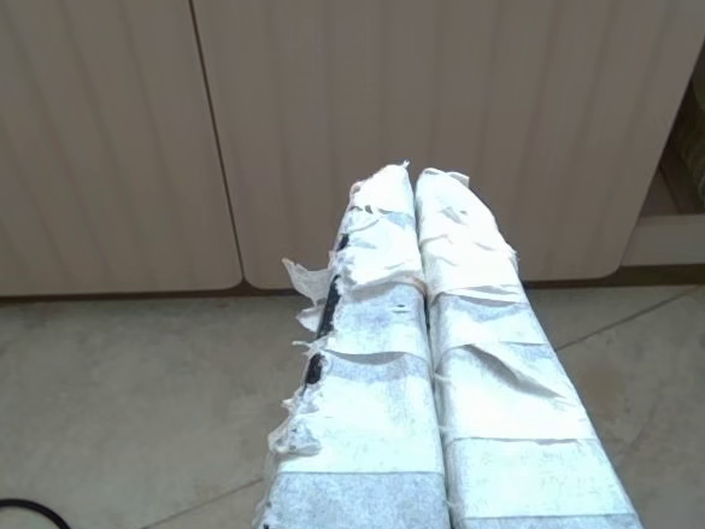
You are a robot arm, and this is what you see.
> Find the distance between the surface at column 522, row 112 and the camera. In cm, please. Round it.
71
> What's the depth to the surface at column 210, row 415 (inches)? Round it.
34
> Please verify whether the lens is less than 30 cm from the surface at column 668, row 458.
No.
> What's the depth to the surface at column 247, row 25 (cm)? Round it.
63
